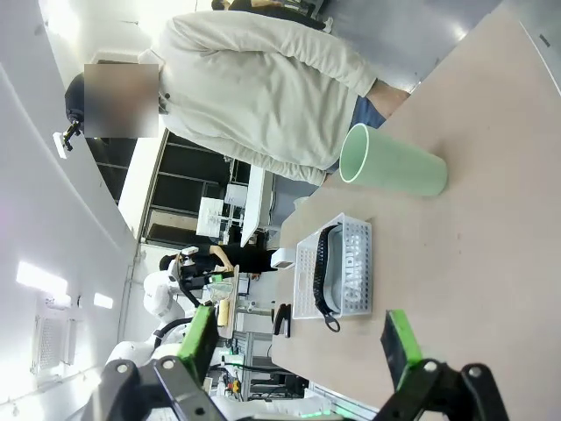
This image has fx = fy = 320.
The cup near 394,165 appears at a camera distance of 0.417 meters.
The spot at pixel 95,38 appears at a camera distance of 2.943 meters.
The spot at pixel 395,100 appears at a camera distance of 0.698 meters.
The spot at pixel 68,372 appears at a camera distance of 2.508 meters.
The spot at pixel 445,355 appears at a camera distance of 0.382 meters.
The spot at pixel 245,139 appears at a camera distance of 0.846 meters.
